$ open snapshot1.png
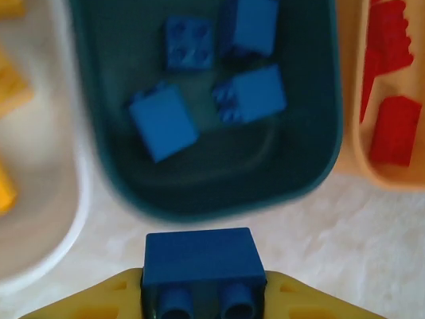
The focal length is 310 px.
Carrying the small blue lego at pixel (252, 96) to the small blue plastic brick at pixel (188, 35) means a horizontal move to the left in the frame.
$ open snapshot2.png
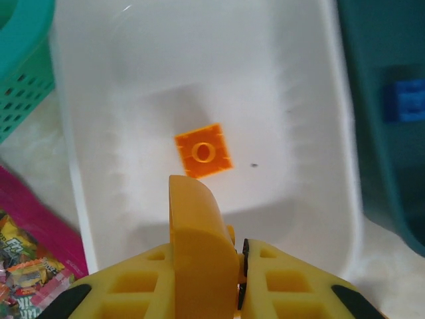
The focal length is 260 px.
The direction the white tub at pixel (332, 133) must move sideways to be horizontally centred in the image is left.
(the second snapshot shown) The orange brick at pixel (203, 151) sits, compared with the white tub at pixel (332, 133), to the left in the photo.
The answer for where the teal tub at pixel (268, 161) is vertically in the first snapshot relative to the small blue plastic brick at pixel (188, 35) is down.
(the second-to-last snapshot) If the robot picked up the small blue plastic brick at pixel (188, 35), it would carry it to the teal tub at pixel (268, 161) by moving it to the right in the frame.
